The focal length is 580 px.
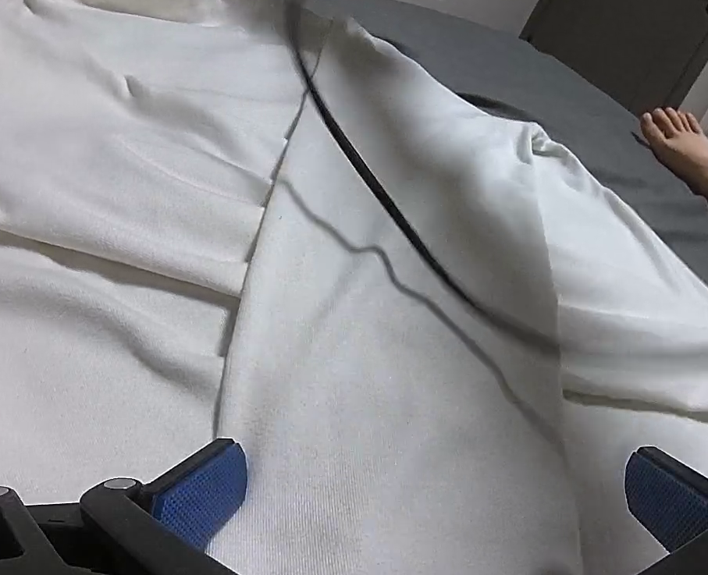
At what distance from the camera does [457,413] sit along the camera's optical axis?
0.186 meters

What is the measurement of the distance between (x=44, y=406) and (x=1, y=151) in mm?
107

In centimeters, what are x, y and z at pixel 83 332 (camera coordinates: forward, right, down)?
(15.6, -7.9, 1.2)

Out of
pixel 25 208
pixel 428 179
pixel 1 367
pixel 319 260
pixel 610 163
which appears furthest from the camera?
pixel 610 163

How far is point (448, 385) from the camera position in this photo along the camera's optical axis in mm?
194

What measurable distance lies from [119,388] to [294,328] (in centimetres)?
6.0

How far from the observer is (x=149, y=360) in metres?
0.161

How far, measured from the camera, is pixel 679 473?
0.106m

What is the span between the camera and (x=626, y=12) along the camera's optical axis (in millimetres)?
2148

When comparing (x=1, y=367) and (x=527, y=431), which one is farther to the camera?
(x=527, y=431)

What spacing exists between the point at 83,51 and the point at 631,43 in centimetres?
249.4

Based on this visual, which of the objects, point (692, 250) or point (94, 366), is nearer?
point (94, 366)

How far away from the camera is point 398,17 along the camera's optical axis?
0.642 metres

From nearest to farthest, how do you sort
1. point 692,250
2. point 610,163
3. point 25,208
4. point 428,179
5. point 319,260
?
point 25,208, point 319,260, point 428,179, point 692,250, point 610,163

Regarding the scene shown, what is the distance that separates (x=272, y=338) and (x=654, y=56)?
250.5cm

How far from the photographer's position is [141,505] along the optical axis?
0.318 feet

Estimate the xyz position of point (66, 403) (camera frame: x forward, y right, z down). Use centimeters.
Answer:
(13.9, -7.7, 2.9)

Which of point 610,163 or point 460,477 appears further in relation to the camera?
point 610,163

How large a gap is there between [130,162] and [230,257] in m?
0.059

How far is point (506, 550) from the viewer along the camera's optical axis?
15.4 centimetres

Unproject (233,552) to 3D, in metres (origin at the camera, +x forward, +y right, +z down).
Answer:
(0.130, -0.031, 0.064)

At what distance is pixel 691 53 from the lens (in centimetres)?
196.0

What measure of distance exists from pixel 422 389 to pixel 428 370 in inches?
0.39
